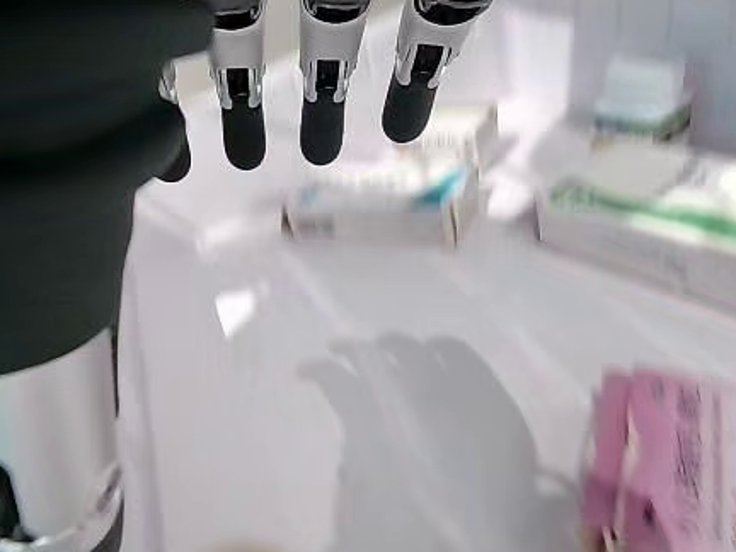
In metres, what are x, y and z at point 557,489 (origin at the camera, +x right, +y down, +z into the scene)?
(0.075, 0.087, 0.226)

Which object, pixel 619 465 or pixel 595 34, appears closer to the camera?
pixel 619 465

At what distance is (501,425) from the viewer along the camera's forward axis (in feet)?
0.811

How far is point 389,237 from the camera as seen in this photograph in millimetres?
345

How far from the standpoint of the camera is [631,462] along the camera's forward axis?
19.9cm

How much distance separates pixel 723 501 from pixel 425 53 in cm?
16.9

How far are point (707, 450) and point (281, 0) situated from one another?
629 mm

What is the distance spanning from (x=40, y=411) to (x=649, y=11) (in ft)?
1.239

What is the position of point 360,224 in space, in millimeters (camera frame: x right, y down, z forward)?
(-6, -34, 355)

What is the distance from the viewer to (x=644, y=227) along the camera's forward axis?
288 mm

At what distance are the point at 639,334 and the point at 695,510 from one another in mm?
104

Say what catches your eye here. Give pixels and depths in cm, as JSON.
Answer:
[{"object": "pink box", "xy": [711, 481], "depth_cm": 19.0}]

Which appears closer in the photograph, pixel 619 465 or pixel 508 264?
pixel 619 465

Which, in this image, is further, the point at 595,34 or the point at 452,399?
the point at 595,34

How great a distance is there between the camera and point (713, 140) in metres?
0.323

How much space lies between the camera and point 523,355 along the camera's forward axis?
270 millimetres

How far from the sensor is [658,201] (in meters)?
0.300

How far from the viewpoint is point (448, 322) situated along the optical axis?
286 millimetres
